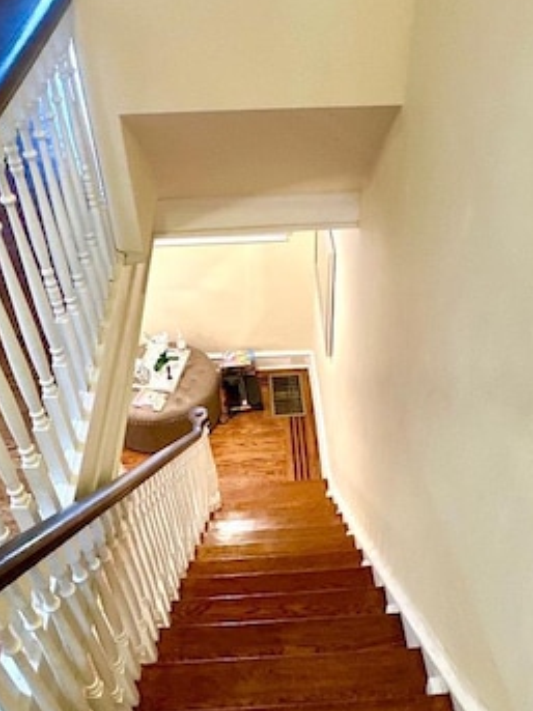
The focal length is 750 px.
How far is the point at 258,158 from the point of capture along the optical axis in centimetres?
301

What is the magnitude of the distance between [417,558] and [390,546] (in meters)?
0.51

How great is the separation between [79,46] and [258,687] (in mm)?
1867

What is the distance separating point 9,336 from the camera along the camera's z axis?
1.55 meters

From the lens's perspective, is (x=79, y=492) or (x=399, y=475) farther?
(x=399, y=475)

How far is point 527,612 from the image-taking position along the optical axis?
125 centimetres

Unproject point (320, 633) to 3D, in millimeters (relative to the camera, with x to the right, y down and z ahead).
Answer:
(168, 857, 2230)

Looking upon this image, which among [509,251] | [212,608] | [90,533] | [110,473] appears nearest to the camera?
[509,251]

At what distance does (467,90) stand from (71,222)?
1.12 metres

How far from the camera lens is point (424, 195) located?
2.11 m

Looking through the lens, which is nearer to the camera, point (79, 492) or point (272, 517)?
point (79, 492)

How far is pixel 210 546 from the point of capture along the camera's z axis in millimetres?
3982

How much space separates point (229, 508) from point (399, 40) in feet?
11.0

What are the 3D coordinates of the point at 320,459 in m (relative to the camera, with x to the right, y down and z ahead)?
(0.42, 0.81, 5.61)

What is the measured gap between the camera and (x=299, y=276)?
230 inches

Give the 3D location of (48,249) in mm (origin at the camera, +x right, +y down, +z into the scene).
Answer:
(-539, -254, 1905)

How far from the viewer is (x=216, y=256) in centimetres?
554

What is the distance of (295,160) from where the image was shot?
3.05 m

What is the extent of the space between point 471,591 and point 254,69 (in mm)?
1650

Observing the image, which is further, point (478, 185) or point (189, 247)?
point (189, 247)

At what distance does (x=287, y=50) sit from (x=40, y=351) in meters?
1.22

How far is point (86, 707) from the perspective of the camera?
4.92 feet

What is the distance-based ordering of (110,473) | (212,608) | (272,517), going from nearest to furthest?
(110,473), (212,608), (272,517)
